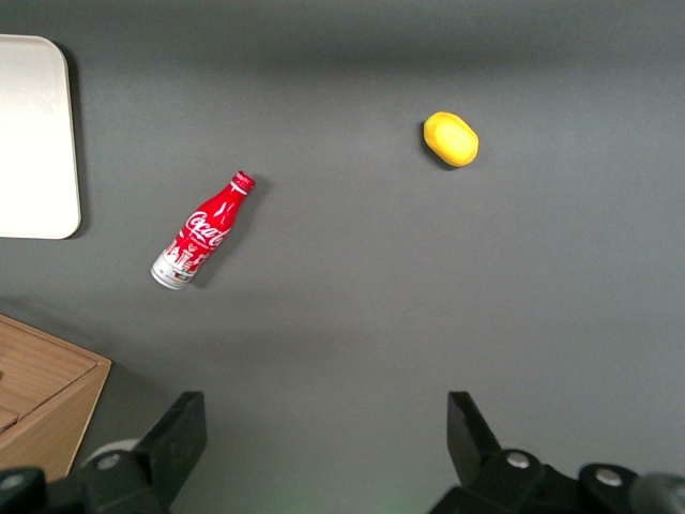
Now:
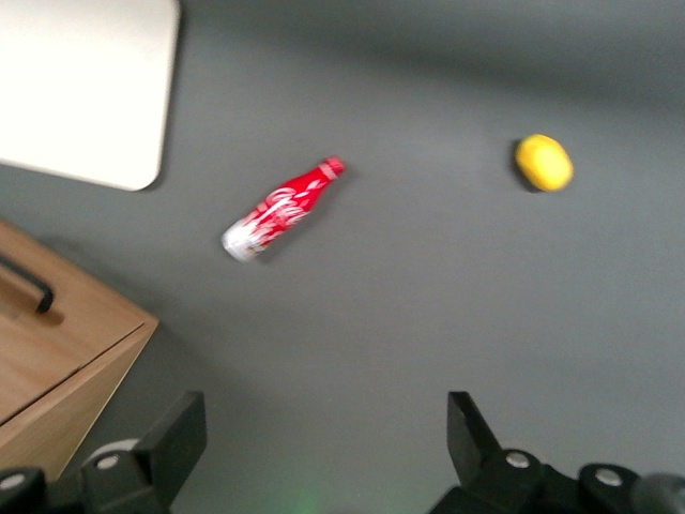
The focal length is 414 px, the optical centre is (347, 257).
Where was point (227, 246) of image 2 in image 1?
[158, 278]
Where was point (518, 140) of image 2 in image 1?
[423, 122]
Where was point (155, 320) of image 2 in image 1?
[107, 361]
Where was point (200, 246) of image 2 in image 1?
[136, 282]
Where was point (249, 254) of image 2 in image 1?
[180, 281]
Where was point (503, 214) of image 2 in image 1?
[424, 197]
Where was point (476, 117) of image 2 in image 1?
[376, 106]
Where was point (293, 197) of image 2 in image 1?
[207, 219]
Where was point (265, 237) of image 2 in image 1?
[191, 261]
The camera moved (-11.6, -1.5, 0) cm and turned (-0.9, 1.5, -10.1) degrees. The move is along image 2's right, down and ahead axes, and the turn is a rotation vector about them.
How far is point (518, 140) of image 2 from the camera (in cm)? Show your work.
In image 1: (423, 122)
Lens distortion: small
With the camera's turn undone = (423, 122) rotated by (0.9, -1.5, 10.1) degrees = (435, 130)
Parallax in x = 435 − 518 = -83 px
Pixels from centre = 435 − 347 = 88 px
Depth = (focal length × move right − pixels from centre × move ahead) ÷ parallax = (414 × (-11.6) − 88 × 0) ÷ (-83) = (-4802.4 − 0) ÷ (-83) = -4802.4 ÷ (-83) = 57.9 cm
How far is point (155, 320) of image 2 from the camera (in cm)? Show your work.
In image 1: (107, 361)
Lens distortion: small
With the camera's turn undone = (107, 361) rotated by (0.9, -1.5, 10.1) degrees = (79, 311)
Parallax in x = 79 − 155 = -76 px
Pixels from centre = 79 − 347 = -268 px
Depth = (focal length × move right − pixels from centre × move ahead) ÷ parallax = (414 × (-11.6) − (-268) × 0) ÷ (-76) = (-4802.4 − 0) ÷ (-76) = -4802.4 ÷ (-76) = 63.2 cm
